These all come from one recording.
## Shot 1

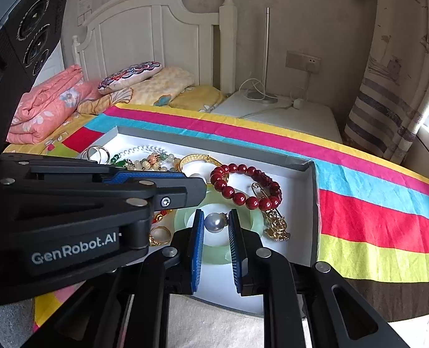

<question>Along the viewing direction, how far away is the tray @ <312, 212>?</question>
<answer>Approx. 6.2 inches</answer>
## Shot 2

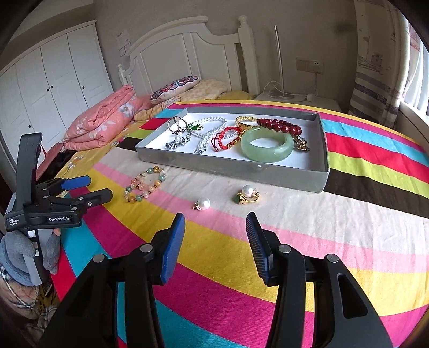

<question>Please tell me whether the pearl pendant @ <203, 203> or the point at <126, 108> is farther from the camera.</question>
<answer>The point at <126, 108></answer>
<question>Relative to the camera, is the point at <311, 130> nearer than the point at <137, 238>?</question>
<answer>No</answer>
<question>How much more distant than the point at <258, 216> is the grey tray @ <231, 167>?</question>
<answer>Approx. 1.4 inches</answer>
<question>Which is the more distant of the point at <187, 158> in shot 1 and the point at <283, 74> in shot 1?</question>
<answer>The point at <283, 74> in shot 1</answer>
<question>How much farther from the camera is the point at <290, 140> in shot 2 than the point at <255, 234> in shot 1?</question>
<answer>4.6 inches</answer>
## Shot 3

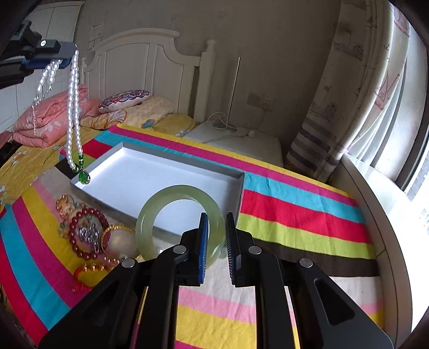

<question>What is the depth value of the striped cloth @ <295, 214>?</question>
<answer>Approx. 11.4 inches</answer>
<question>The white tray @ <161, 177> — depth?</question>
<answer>Approx. 12.3 inches</answer>
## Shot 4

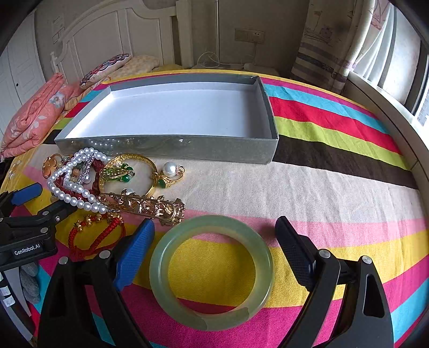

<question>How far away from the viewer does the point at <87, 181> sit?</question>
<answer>Approx. 5.6 inches</answer>
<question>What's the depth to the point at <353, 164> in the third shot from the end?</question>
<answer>Approx. 7.1 inches</answer>
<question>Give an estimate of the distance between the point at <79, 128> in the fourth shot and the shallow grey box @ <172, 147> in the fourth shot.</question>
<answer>Approx. 7.9 inches</answer>
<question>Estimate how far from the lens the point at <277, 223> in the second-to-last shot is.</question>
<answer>Approx. 10.4 inches</answer>
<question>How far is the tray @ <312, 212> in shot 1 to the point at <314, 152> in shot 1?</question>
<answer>Approx. 5.8 inches</answer>
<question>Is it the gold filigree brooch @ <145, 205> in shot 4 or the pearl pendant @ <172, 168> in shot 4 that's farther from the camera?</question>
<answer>The pearl pendant</answer>
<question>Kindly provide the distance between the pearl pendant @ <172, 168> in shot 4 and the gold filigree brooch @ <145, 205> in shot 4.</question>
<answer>Approx. 1.6 inches</answer>
